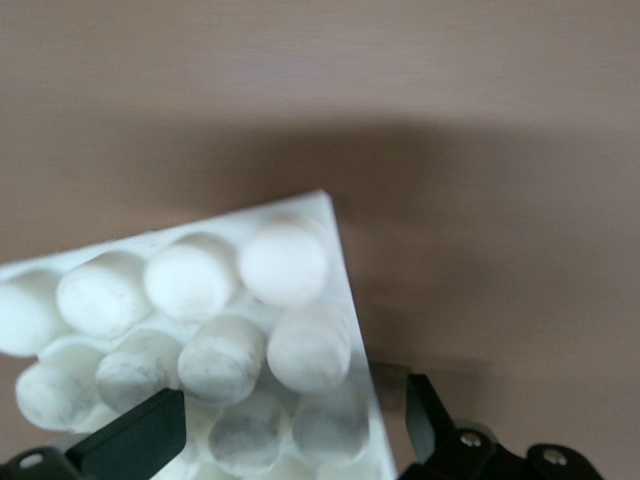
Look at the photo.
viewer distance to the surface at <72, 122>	13.3 centimeters.
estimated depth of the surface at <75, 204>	14.1 centimeters.
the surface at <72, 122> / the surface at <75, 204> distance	2.9 centimeters.
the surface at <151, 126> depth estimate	13.1 centimeters.
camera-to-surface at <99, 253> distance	14.5 centimeters.
